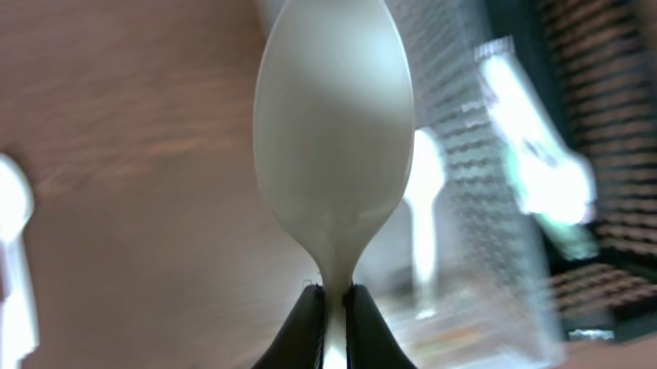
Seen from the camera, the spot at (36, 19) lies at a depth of 0.28 m.
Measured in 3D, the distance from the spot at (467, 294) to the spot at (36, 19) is 0.45 m.
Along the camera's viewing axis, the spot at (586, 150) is 0.28 m out.
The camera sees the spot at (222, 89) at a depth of 0.29 m.
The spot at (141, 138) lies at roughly 0.29 m from the camera.
